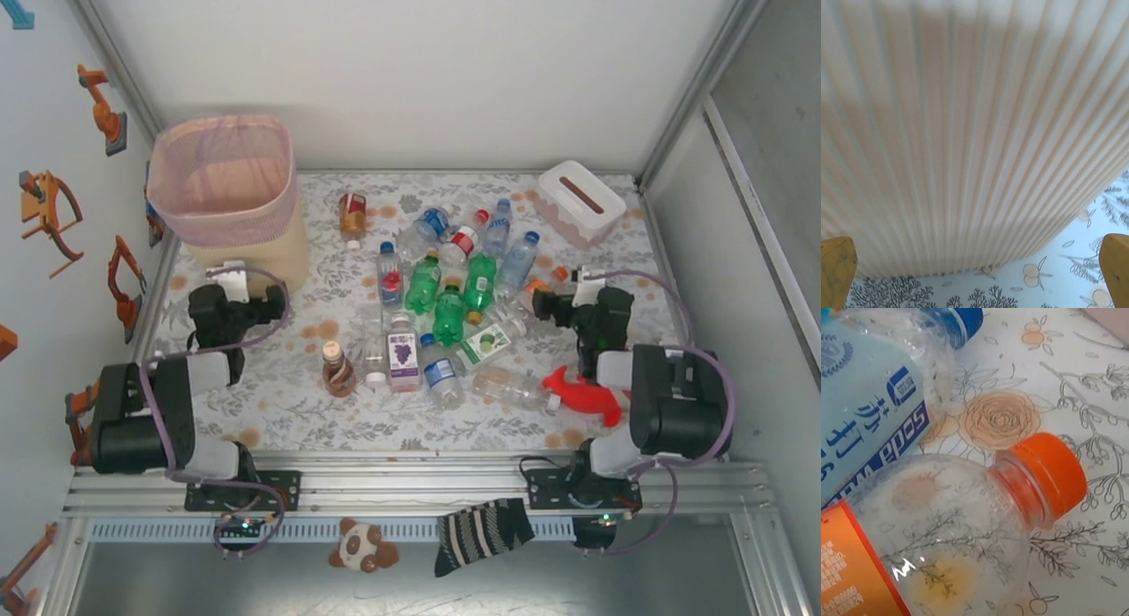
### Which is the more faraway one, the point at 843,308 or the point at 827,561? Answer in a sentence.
That's the point at 843,308.

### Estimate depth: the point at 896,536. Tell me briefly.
12.6 centimeters.

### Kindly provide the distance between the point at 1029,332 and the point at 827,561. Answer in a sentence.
It's about 18.7 centimeters.

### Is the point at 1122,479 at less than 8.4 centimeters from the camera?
No

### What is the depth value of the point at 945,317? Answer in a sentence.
The camera is 21.0 centimeters from the point at 945,317.

